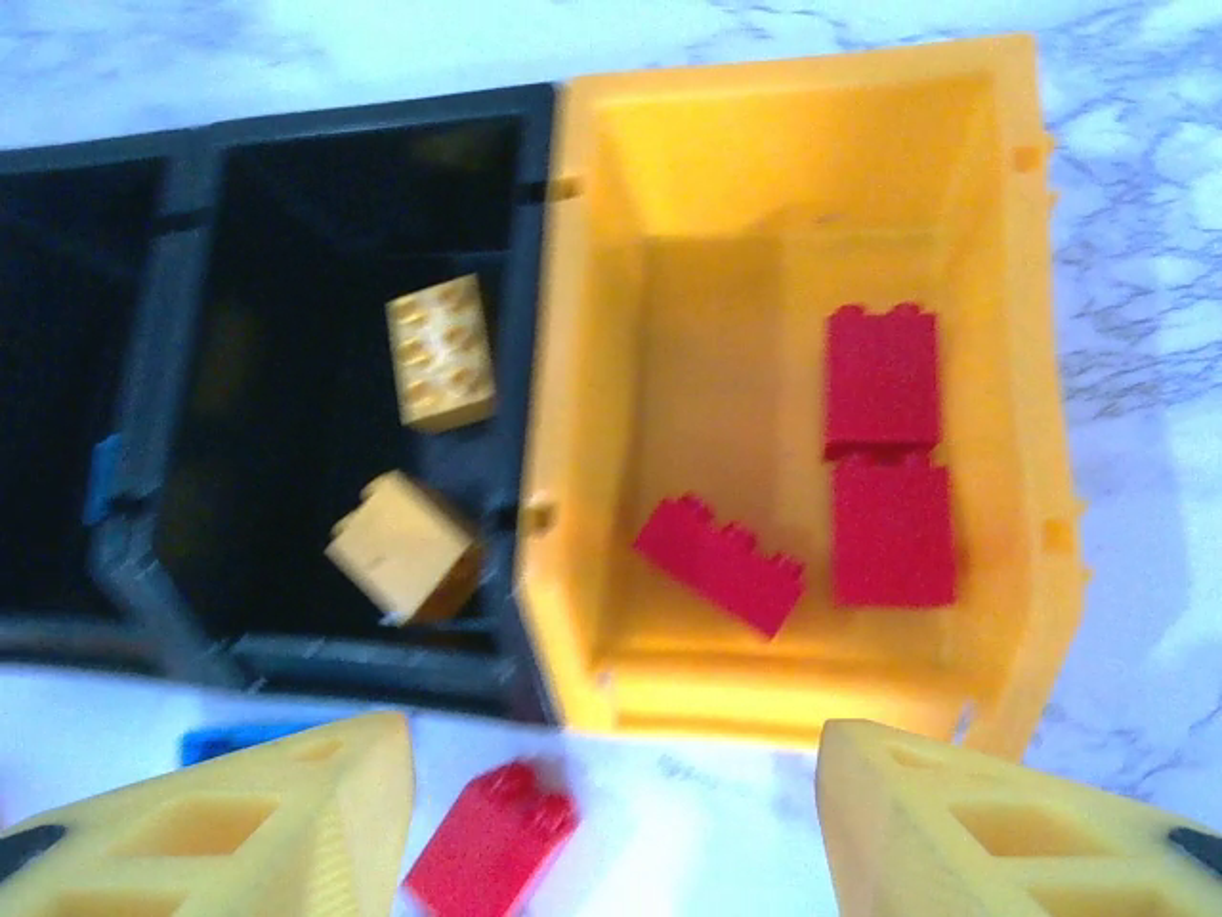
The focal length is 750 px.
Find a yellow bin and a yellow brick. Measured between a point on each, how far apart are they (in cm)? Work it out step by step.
Yellow bin: pixel (732, 201), depth ≈ 24.7 cm
Yellow brick: pixel (440, 335), depth ≈ 26.7 cm
Offset across the image ≈ 10.9 cm
Depth offset = 26.7 - 24.7 = 2.0 cm
Straight-line distance = sqrt(offset across the image^2 + depth offset^2) = sqrt(10.9^2 + 2.0^2) = 11.1 cm
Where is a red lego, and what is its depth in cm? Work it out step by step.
Location: (711, 558)
Edges: (651, 517), (794, 605)
Size in pixels = sqrt((794 - 651)^2 + (605 - 517)^2) = 168 px
Physical size ≈ 4.8 cm
Distance = focal length * physical size / size in pixels = 750 * 4.8 / 168 = 21.4 cm
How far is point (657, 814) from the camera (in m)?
0.239
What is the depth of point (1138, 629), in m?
0.218
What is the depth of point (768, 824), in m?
0.231
